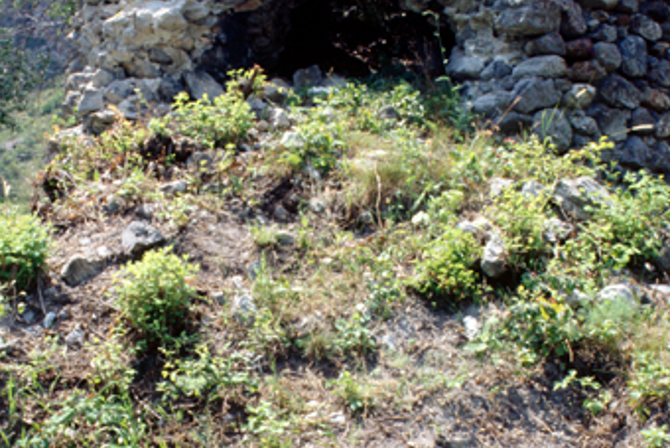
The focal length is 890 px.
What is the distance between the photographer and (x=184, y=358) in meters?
4.27

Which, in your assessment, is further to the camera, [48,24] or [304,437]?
[48,24]

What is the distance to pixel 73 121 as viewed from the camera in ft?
21.5

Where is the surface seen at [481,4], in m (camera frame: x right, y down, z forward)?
(1.01, -1.54, 6.45)

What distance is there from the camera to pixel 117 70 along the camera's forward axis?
6.71 metres

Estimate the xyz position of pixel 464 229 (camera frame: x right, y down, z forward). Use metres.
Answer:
(0.68, 0.03, 4.89)

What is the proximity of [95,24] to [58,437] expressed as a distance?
4.12 m

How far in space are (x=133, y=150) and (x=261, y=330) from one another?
1964 millimetres

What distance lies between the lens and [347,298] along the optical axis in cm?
461

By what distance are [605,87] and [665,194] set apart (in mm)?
1353

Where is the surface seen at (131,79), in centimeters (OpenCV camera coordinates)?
(-153, -108, 658)

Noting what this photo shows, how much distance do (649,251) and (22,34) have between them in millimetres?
11673

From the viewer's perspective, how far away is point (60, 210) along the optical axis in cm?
529

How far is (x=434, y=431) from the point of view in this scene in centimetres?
398

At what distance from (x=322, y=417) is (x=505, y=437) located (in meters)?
0.81

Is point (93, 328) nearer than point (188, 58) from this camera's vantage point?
Yes

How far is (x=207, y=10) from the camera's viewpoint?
6721mm

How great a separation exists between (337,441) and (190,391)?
2.33 ft

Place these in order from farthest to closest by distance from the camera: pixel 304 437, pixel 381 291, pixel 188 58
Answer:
1. pixel 188 58
2. pixel 381 291
3. pixel 304 437

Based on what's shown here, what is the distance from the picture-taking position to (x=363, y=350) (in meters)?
4.38

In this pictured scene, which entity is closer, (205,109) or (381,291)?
(381,291)

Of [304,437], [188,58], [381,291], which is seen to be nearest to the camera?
[304,437]

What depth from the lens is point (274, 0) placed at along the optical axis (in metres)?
7.06
